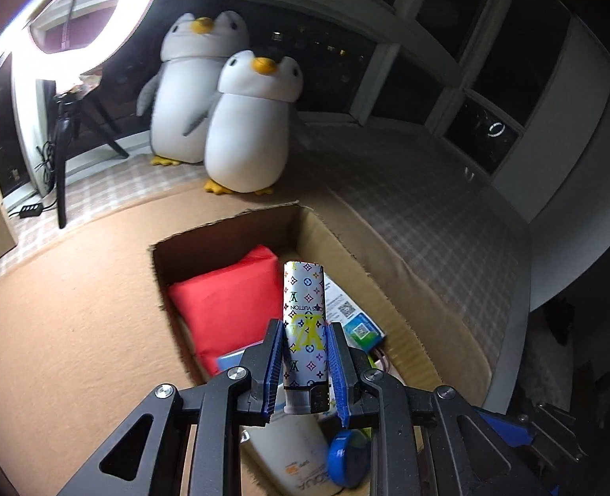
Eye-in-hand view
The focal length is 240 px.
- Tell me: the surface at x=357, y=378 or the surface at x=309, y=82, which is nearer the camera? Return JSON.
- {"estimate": "surface at x=357, y=378"}
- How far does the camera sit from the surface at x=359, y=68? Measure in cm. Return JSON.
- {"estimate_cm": 61.0}
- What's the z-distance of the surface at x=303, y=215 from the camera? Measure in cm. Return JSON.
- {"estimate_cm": 27.0}
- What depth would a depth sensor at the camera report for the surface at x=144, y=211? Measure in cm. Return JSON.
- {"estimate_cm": 28.2}
